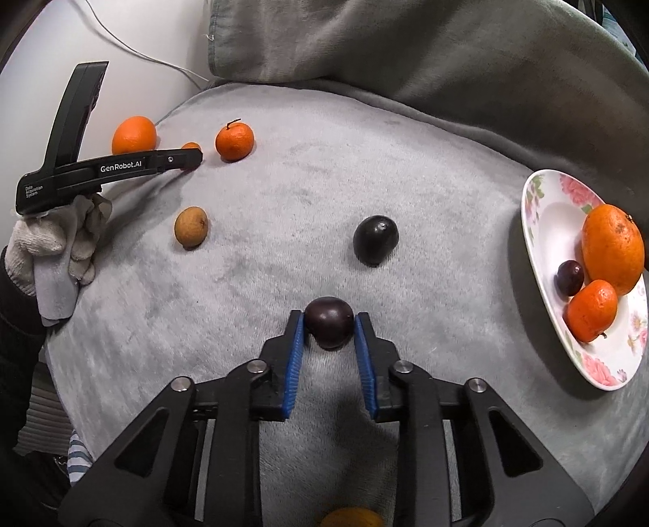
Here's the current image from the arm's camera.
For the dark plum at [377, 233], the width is 3 cm.
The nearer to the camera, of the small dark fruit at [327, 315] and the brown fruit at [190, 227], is the small dark fruit.
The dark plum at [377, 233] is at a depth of 13 cm.
